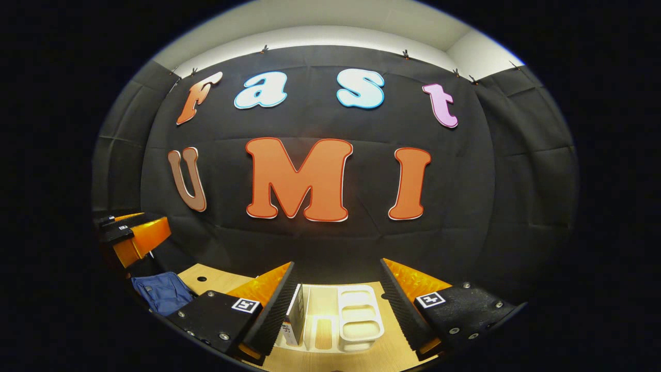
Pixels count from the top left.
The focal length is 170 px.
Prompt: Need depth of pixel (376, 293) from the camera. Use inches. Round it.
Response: 22 in

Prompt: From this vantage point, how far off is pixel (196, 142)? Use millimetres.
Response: 446 mm

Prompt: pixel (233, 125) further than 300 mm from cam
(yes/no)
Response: Yes

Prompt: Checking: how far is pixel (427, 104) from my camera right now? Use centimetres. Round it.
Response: 52 cm

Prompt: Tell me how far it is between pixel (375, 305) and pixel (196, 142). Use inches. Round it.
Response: 33 in

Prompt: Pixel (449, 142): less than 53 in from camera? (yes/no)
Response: Yes

